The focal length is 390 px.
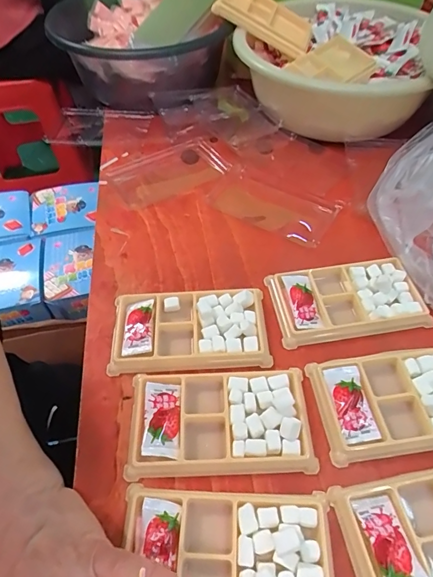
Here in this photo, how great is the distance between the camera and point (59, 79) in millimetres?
1268

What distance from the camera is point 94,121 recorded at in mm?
582

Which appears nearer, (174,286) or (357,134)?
(174,286)

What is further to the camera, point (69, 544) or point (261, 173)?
point (261, 173)

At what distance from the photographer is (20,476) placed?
271 millimetres

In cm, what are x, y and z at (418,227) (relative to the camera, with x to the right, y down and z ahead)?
(19.0, -5.7, 36.9)

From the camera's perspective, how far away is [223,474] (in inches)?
11.14

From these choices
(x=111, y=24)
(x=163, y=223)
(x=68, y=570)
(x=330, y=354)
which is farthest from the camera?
(x=111, y=24)

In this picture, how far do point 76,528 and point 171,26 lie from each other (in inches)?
27.92

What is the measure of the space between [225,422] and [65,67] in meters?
1.34

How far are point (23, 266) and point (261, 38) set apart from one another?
1.901 ft

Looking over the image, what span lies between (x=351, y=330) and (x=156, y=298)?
178 millimetres

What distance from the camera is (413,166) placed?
1.398 ft

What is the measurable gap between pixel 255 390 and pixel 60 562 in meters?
0.17

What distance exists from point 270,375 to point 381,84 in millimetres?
445

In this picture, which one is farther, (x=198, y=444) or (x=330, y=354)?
(x=330, y=354)

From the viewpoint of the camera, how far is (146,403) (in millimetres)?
304

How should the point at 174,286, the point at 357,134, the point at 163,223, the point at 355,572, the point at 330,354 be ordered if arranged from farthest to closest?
the point at 357,134, the point at 163,223, the point at 174,286, the point at 330,354, the point at 355,572

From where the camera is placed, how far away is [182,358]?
32.9 cm

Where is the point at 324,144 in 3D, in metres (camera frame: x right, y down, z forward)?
(0.145, -0.195, 0.529)

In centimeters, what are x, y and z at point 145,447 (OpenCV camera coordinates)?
(-5.1, 11.4, 28.2)

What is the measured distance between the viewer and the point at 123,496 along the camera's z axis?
0.28 m

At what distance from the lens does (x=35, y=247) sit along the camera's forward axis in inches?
31.03
